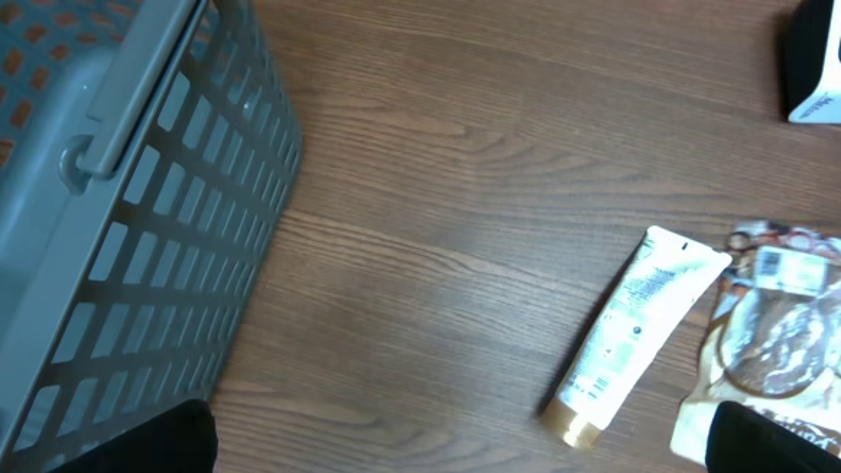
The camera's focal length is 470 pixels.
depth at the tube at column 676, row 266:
41 centimetres
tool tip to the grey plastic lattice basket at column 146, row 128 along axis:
12 centimetres
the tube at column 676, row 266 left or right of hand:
Right
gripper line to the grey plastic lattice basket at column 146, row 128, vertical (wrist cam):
Up 4 centimetres
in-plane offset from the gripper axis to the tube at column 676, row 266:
Right 19 centimetres / down 11 centimetres
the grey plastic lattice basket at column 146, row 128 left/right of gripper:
Left
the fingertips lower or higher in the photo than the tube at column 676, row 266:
Lower
